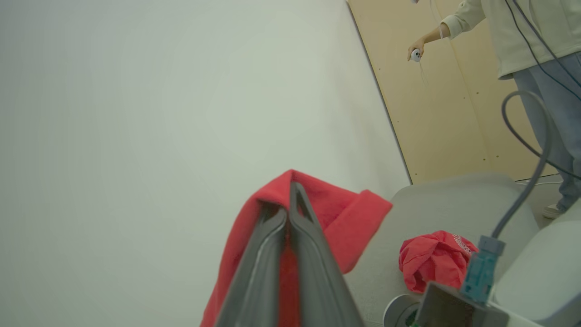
The picture puts the point at (263, 52) at a depth of 105 centimeters.
The point at (321, 119) lies at roughly 129 centimeters from the camera.
From the viewpoint of this photo, the point at (343, 158) is 138 centimeters away.
The point at (269, 65) sits 107 centimeters from the camera.
